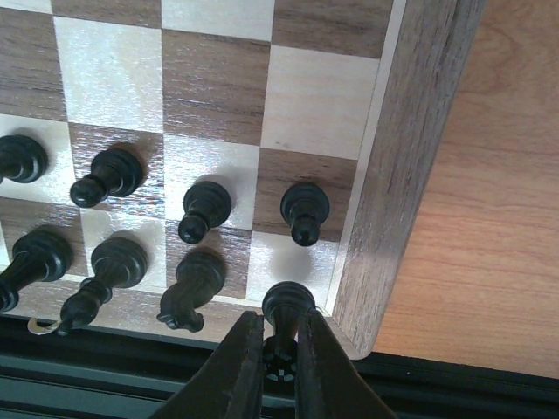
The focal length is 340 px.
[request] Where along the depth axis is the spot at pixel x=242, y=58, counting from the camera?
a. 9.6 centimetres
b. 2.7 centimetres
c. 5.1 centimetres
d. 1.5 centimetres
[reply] a. 9.6 centimetres
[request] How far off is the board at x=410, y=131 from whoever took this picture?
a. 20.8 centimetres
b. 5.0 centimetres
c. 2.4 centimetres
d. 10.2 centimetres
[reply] d. 10.2 centimetres
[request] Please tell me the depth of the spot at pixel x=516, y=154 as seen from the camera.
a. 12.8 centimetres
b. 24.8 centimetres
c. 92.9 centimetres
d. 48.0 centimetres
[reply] a. 12.8 centimetres
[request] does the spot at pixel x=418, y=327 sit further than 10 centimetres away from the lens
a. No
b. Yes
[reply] b. Yes
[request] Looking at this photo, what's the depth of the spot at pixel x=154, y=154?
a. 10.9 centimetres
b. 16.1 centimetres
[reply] a. 10.9 centimetres
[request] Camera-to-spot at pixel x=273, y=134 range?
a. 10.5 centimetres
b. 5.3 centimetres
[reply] a. 10.5 centimetres
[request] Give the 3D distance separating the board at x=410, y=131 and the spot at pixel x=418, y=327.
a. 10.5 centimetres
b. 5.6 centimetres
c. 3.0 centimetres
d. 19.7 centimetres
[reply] a. 10.5 centimetres
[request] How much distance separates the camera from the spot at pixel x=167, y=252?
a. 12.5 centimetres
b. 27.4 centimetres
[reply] a. 12.5 centimetres
